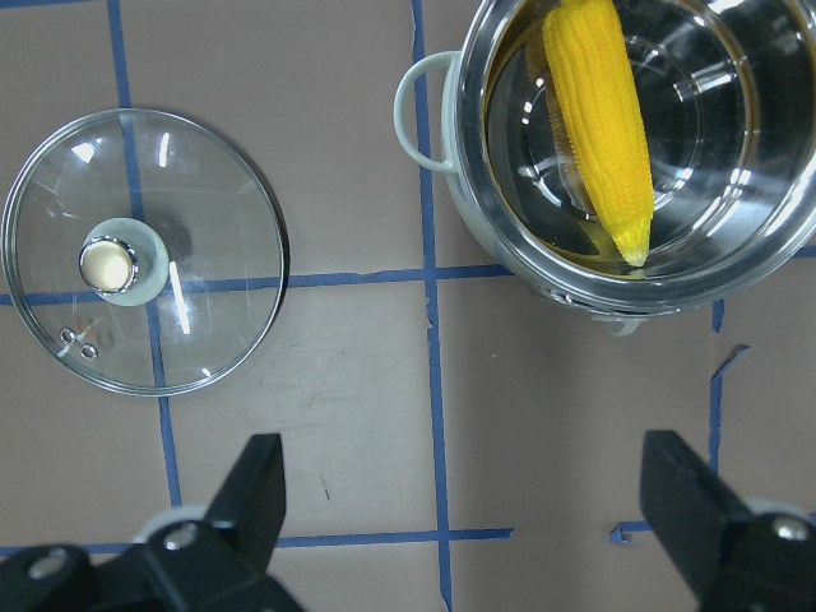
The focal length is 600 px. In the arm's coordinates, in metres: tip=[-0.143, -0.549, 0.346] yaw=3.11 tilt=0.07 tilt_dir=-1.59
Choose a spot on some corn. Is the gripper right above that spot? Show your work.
Corn: pixel (599, 121)
Going straight down, the gripper lands at: (442, 295)
Offset right in the picture ≈ 0.104 m
Offset up in the picture ≈ 0.125 m
Picture right, in the arm's axes = (cos(yaw), sin(yaw)) = (cos(3.11), sin(3.11)) = (-1.000, 0.032)
Picture up, in the arm's axes = (-sin(yaw), cos(yaw)) = (-0.032, -1.000)
Move = offset right × picture right + offset up × picture up = 0.104 × (-1.000, 0.032) + 0.125 × (-0.032, -1.000) = (-0.108, -0.122) m
New position = tip + move = (-0.143, -0.549) + (-0.108, -0.122) = (-0.251, -0.671) m
Length of the move = √((-0.108)² + (-0.122)²) = 0.163 m
Lined up (within 0.02 m)? 0.163 ≥ 0.02, so no
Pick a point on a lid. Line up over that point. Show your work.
Lid: pixel (205, 191)
Going straight down, the gripper lands at: (442, 295)
Offset right in the picture ≈ -0.193 m
Offset up in the picture ≈ 0.089 m
Picture right, in the arm's axes = (cos(yaw), sin(yaw)) = (cos(3.11), sin(3.11)) = (-1.000, 0.032)
Picture up, in the arm's axes = (-sin(yaw), cos(yaw)) = (-0.032, -1.000)
Move = offset right × picture right + offset up × picture up = -0.193 × (-1.000, 0.032) + 0.089 × (-0.032, -1.000) = (0.190, -0.095) m
New position = tip + move = (-0.143, -0.549) + (0.190, -0.095) = (0.047, -0.644) m
Length of the move = √(0.190² + (-0.095)²) = 0.212 m
Lined up already (within 0.02 m)? 0.212 ≥ 0.02, so no
